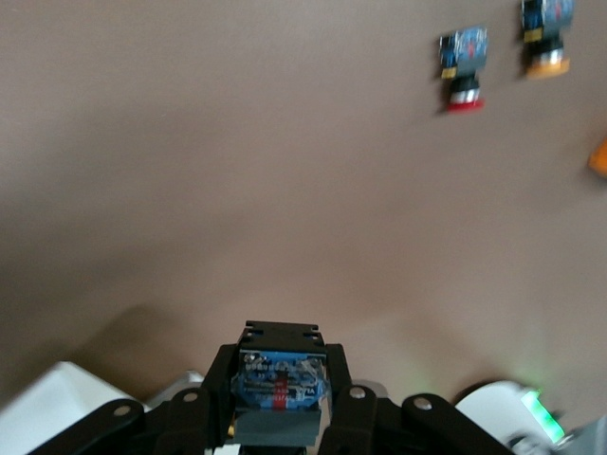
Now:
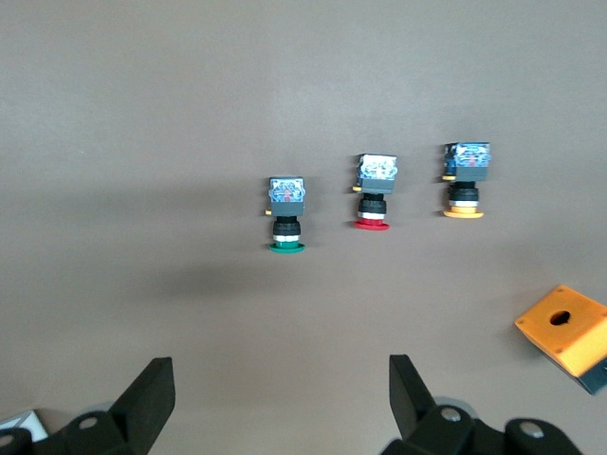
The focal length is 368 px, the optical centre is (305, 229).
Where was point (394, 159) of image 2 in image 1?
[484, 29]
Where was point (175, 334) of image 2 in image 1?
[298, 263]
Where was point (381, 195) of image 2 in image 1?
[473, 74]
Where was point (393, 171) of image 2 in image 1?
[483, 42]
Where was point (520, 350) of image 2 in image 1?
[592, 184]
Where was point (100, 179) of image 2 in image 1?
[190, 136]
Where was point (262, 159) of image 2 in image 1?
[348, 68]
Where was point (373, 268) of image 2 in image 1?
[464, 148]
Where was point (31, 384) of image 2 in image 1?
[180, 347]
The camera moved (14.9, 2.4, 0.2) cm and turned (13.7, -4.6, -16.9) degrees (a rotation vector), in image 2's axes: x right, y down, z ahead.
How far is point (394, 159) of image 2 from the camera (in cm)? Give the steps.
Match in image 1: (484, 29)
Lens distortion: small
With the camera's turn undone = (484, 29) rotated by (-13.7, 4.6, 16.9) degrees = (543, 185)
Shift in x = 543 - 394 = 149 px
Pixels from centre = 543 - 305 = 238 px
Depth = (focal length · move right - pixels from centre · move ahead) / shift = (368 · 14.9 - 238 · 0.2) / 149 = (5483.2 - 47.6) / 149 = 5435.6 / 149 = 36.5 cm
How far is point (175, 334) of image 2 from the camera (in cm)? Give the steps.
Match in image 1: (298, 263)
Lens distortion: small
With the camera's turn undone = (298, 263) rotated by (-13.7, 4.6, 16.9) degrees = (304, 355)
Shift in x = 304 - 175 = 129 px
Pixels from centre = 304 - 305 = -1 px
Depth = (focal length · move right - pixels from centre · move ahead) / shift = (368 · 14.9 - (-1) · 0.2) / 129 = (5483.2 - (-0.2)) / 129 = 5483.4 / 129 = 42.5 cm
